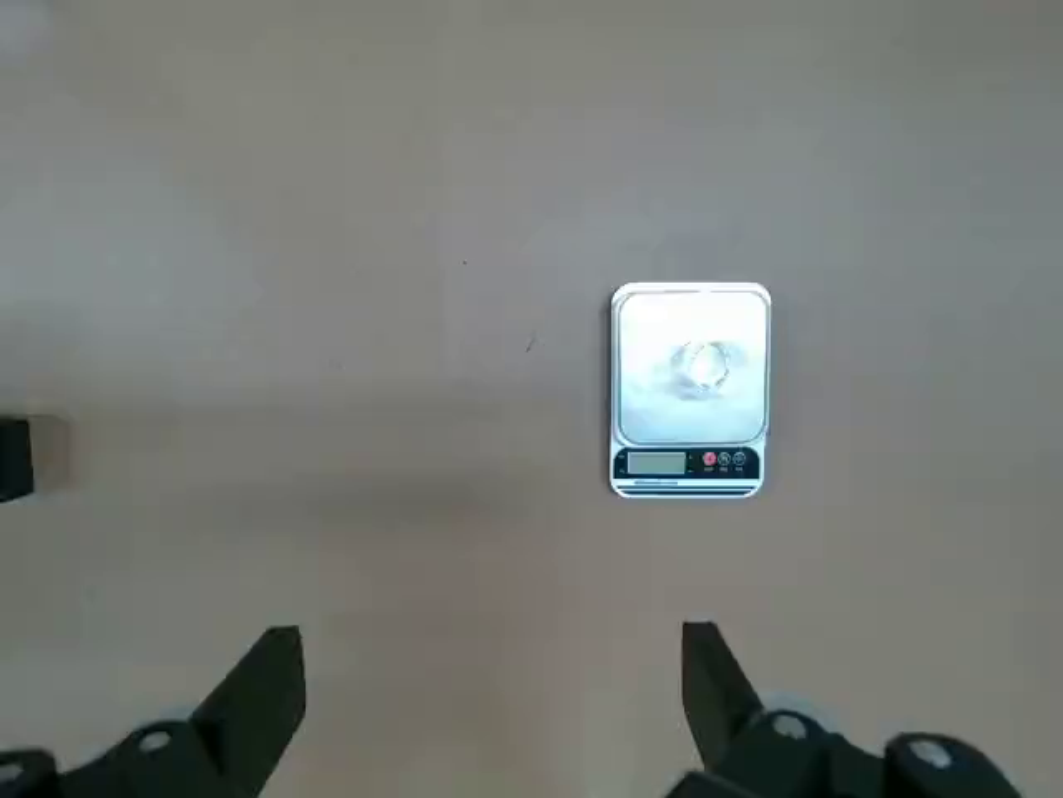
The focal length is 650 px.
### Planning a pinch grasp on the white electronic scale: how wide is it? Report lengths in millimeters.
roughly 146 millimetres

### Estimate the camera's range to the measuring cup. Report lengths in millimeters.
Roughly 587 millimetres.

### What's the distance to the white electronic scale from the camera position? Report lengths in millimeters.
594 millimetres, roughly.

